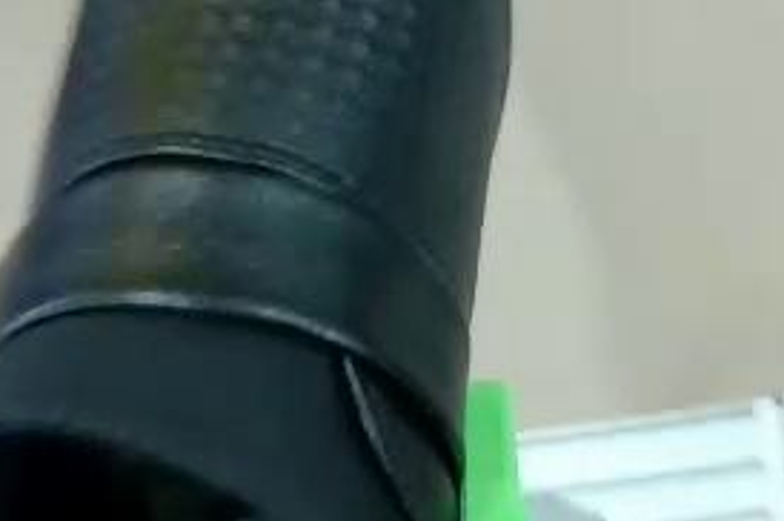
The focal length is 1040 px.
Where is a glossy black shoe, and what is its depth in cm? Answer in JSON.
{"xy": [218, 342], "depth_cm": 10.3}
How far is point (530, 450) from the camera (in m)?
0.560
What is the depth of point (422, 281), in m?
0.123
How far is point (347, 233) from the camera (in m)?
0.117
